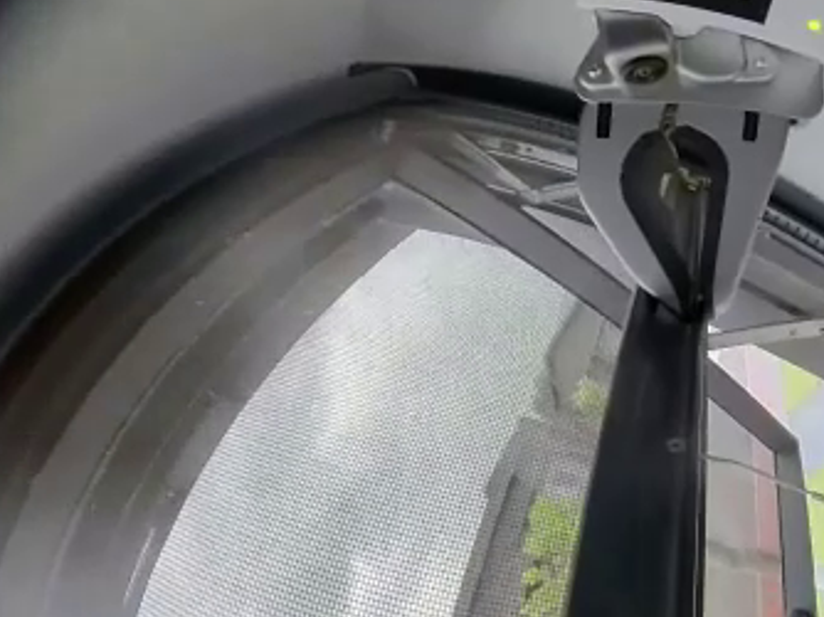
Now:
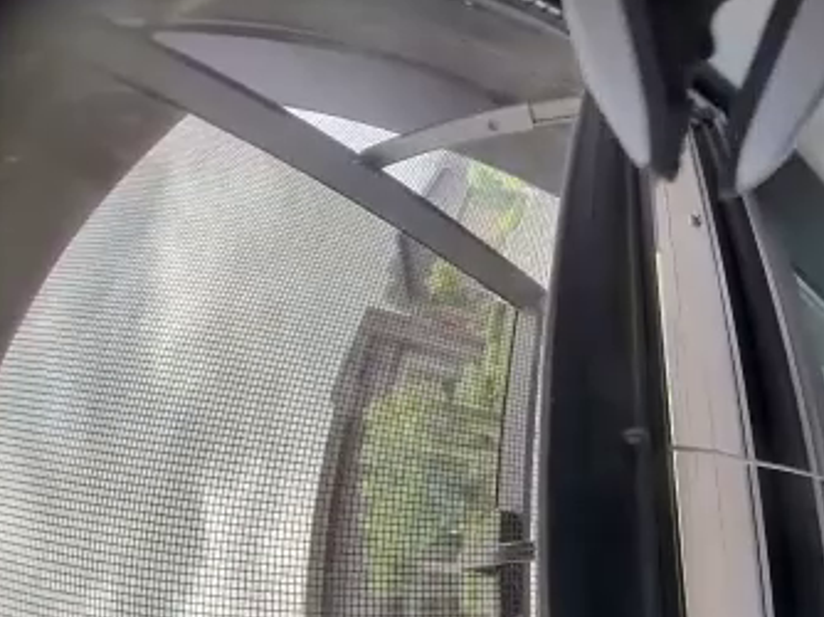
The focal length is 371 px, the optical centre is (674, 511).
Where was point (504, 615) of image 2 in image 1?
out of view
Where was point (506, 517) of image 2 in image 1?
[798, 613]
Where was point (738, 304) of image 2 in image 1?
out of view
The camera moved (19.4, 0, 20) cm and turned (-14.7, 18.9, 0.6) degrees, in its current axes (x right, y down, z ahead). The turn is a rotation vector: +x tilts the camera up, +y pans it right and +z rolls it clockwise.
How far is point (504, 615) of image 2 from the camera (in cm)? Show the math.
Match in image 1: out of view, so can't triangulate
Estimated depth ~ 38.7 cm
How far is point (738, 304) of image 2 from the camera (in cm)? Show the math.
Match in image 1: out of view, so can't triangulate
Estimated depth ~ 21.1 cm
